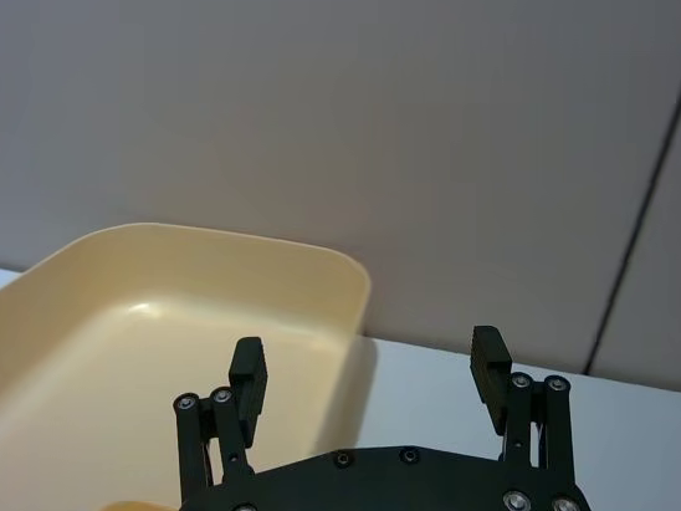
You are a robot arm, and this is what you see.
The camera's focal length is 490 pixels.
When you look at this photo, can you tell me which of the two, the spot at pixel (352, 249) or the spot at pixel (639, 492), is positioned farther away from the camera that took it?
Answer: spot at pixel (352, 249)
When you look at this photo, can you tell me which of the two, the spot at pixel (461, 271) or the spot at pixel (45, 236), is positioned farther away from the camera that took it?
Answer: spot at pixel (45, 236)
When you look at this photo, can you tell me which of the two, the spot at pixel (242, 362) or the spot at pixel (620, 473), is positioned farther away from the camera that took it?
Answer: spot at pixel (620, 473)
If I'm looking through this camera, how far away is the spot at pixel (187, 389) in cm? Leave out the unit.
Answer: 37.7
